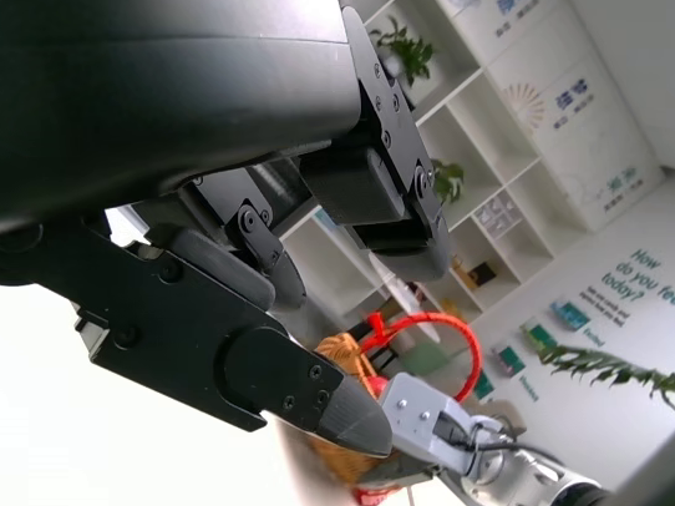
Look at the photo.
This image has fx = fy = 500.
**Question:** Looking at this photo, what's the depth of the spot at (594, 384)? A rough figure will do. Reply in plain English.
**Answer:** Maybe 2.8m.

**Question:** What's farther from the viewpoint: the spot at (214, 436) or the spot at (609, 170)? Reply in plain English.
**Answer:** I think the spot at (609, 170).

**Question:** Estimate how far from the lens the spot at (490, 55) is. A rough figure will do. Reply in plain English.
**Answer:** 3.4m.

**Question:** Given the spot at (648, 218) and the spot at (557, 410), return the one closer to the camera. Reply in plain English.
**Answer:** It looks like the spot at (557, 410) is nearer.

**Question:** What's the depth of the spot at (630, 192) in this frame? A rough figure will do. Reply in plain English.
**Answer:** Its depth is about 3.8m.

